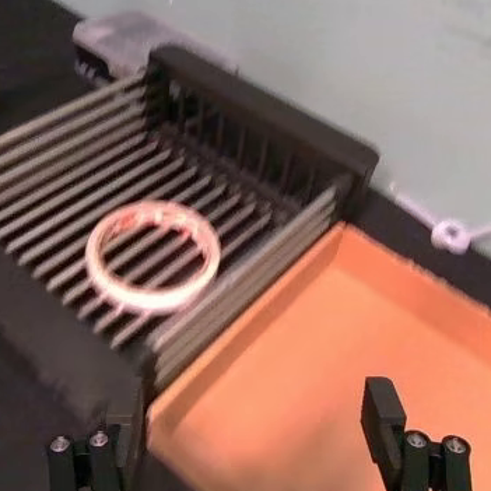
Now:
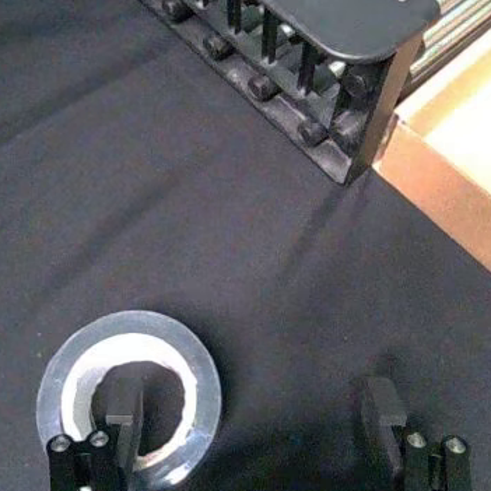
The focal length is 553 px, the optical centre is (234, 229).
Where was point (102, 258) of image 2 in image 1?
out of view
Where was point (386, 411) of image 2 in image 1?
on the gripper
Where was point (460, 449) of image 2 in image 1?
on the gripper
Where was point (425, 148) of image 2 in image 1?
[169, 436]
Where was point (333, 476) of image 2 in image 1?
out of view
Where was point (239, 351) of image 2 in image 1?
out of view
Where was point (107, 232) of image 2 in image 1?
out of view
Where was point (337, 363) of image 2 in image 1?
out of view
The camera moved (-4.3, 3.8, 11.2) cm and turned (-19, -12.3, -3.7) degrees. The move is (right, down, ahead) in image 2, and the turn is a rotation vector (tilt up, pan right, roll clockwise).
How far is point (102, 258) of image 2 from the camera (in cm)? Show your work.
In image 1: out of view, so can't triangulate
Depth by eye ≈ 22.3 cm
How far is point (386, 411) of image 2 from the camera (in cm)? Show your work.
In image 1: it moves with the camera, so can't triangulate
Depth by eye ≈ 16.7 cm
